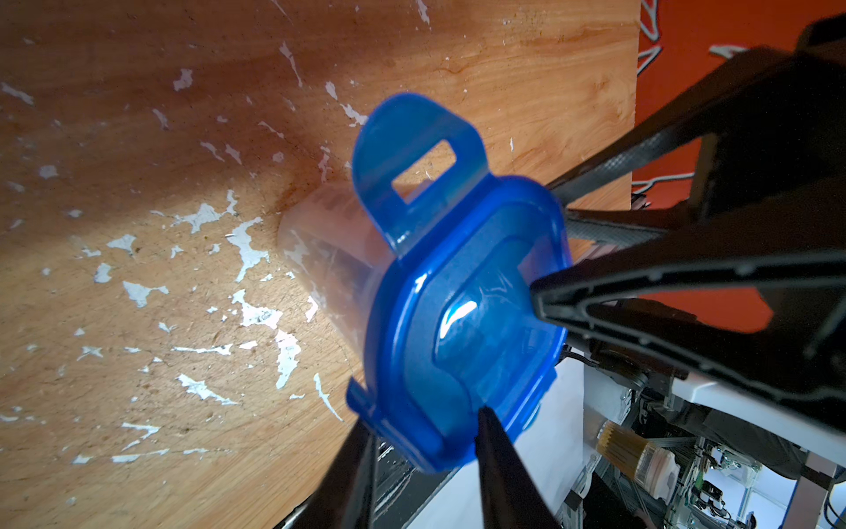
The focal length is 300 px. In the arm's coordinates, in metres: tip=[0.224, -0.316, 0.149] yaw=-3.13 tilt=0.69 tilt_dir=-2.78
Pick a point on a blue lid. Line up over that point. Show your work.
Blue lid: at (458, 315)
Going straight down, the gripper lands at: (428, 423)
Gap right in the picture ≈ 0.008 m
Gap up in the picture ≈ 0.034 m
Picture right, in the arm's axes = (cos(yaw), sin(yaw)) = (cos(-3.13), sin(-3.13)) = (-1.000, -0.012)
Picture up, in the arm's axes = (-sin(yaw), cos(yaw)) = (0.012, -1.000)
Move = gap right × picture right + gap up × picture up = 0.008 × (-1.000, -0.012) + 0.034 × (0.012, -1.000) = (-0.008, -0.034) m
Goal = tip + move = (0.224, -0.316) + (-0.008, -0.034) = (0.216, -0.350) m
Distance to move = √((-0.008)² + (-0.034)²) = 0.035 m
Already lined up (within 0.02 m)? 0.035 ≥ 0.02, so no
